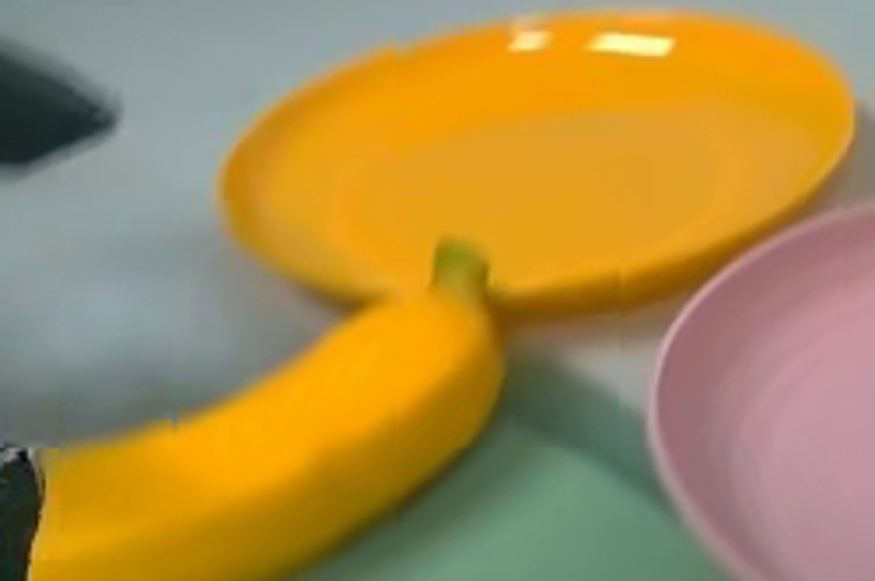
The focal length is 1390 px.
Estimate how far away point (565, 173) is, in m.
0.44
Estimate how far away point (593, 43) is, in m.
0.51
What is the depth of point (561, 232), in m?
0.41
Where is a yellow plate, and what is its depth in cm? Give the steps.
Pixel: (610, 148)
Edge pixels: (222, 191), (853, 139)
Apparent size = sqrt((853 - 222)^2 + (191 - 139)^2) = 633 px
Real size ≈ 19.3 cm
Depth = focal length * real size / apparent size = 1390 * 19.3 / 633 = 42.4 cm
